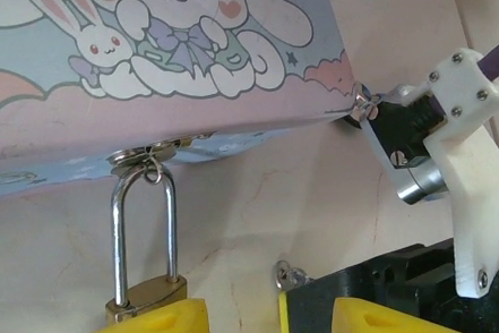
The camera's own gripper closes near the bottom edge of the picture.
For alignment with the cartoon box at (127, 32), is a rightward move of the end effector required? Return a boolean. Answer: false
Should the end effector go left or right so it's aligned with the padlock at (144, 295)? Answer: left
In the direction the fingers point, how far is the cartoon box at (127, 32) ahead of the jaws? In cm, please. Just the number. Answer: 4.3
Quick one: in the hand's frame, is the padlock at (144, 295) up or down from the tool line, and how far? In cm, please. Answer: down: 3.8
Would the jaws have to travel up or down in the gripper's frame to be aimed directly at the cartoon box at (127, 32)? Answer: up
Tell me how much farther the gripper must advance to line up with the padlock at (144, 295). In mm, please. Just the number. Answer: 48
